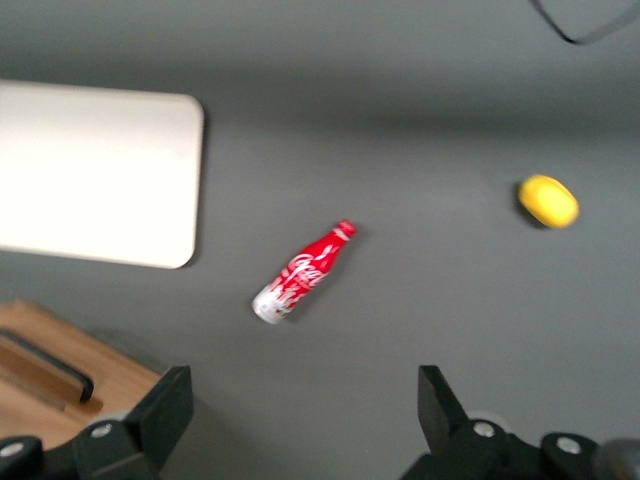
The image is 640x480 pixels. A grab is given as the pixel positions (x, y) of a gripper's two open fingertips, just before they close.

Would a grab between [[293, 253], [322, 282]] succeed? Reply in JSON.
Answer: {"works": true}

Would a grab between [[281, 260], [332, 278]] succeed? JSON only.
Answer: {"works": true}

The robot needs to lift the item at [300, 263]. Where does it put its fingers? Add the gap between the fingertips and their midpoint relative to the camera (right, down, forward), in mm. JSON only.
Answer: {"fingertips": [[290, 252], [323, 285]], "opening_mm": 72, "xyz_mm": [-27, 44, 587]}

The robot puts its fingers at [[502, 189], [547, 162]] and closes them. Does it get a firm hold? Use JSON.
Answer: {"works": false, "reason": "slips"}

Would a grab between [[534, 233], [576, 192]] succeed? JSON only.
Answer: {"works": true}

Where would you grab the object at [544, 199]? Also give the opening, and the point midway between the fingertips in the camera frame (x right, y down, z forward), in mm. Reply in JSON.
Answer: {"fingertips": [[518, 215], [562, 180]], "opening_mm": 78, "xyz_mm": [309, -61, 549]}

